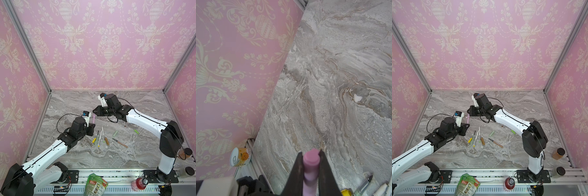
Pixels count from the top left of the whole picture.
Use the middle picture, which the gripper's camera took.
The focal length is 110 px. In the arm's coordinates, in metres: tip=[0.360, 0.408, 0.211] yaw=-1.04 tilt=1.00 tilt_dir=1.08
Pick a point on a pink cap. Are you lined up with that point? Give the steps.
Pink cap: pixel (310, 160)
Spot straight below the gripper: (366, 144)
Gap right in the picture ≈ 0.011 m (as if seen from straight overhead; perspective puts the point's pixel left of the landing spot)
Gap up in the picture ≈ 0.001 m
Picture right, in the arm's axes = (cos(yaw), sin(yaw)) = (cos(-1.04), sin(-1.04)) = (0.506, -0.862)
Picture up, in the arm's axes = (-sin(yaw), cos(yaw)) = (0.862, 0.506)
Move = gap right × picture right + gap up × picture up = 0.011 × (0.506, -0.862) + 0.001 × (0.862, 0.506) = (0.006, -0.009) m
New position = tip + move = (0.360, 0.408) + (0.006, -0.009) = (0.366, 0.399) m
Distance to move = √(0.006² + (-0.009)²) = 0.011 m
Lined up (within 0.02 m)? 0.011 < 0.02, so yes
